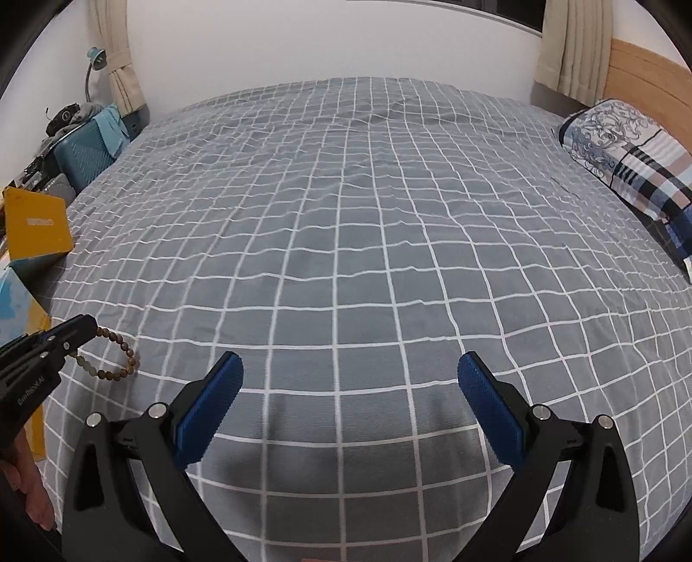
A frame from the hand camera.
Is distance camera to the spot at (301, 121) smaller than 100 cm? True or false? true
Is the spot at (394, 313) at less than 10 cm from the camera? True or false? false
ok so the spot at (443, 287) and the spot at (360, 170), which one is further away from the camera in this shot spot at (360, 170)
I need to know which of the spot at (550, 246) and the spot at (256, 428) is farther from the camera. spot at (550, 246)
Find the depth of the spot at (208, 264). [centimetres] Number only. 25.3
